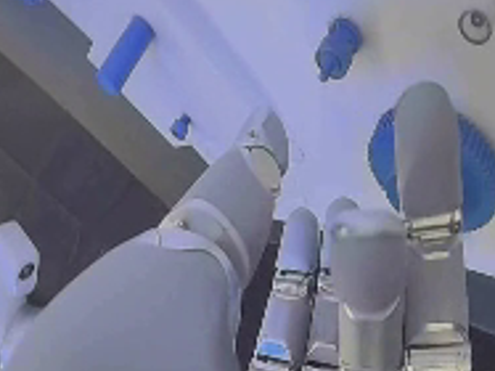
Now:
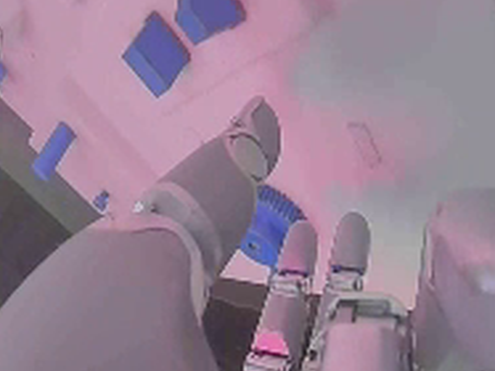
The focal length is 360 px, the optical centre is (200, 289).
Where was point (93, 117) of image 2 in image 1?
[183, 6]
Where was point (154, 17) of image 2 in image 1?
out of view
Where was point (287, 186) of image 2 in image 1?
[494, 122]
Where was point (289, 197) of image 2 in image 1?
[491, 138]
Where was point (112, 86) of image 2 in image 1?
out of view
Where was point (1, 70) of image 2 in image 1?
out of view
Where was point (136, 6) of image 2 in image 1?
out of view
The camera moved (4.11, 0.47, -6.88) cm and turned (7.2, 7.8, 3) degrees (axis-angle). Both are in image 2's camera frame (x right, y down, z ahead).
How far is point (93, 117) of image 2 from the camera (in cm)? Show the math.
In image 1: (183, 6)
Lens distortion: too large to triangulate
Estimated depth ≈ 24.4 cm
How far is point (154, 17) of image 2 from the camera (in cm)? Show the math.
In image 1: out of view, so can't triangulate
Estimated depth ≈ 13.2 cm
